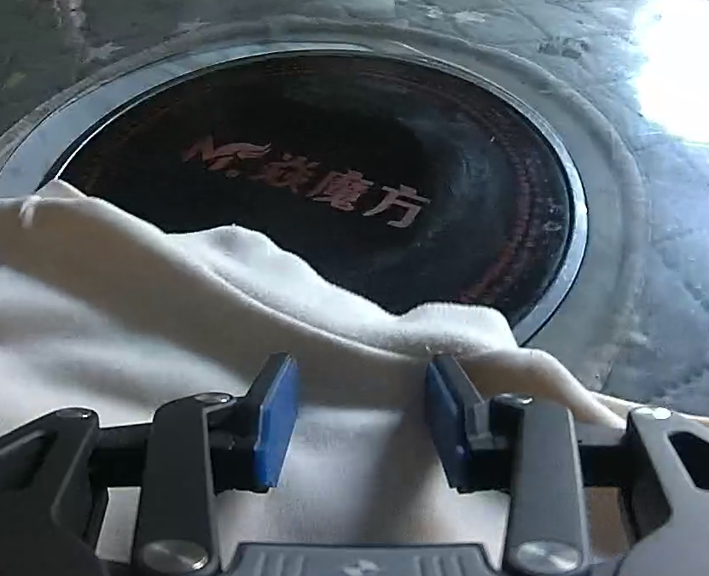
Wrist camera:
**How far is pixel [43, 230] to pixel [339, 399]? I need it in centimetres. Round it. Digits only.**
12

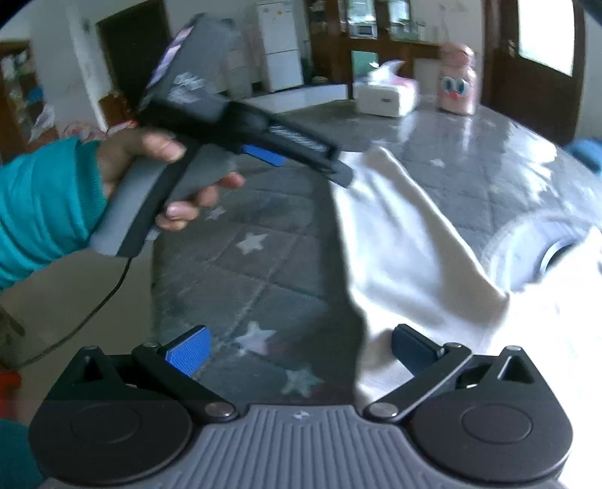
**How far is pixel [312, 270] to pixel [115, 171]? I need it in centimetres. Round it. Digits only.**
17

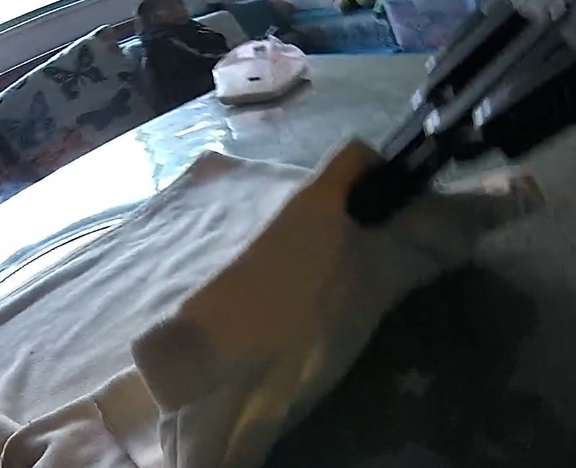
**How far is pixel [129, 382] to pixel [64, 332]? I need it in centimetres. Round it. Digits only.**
12

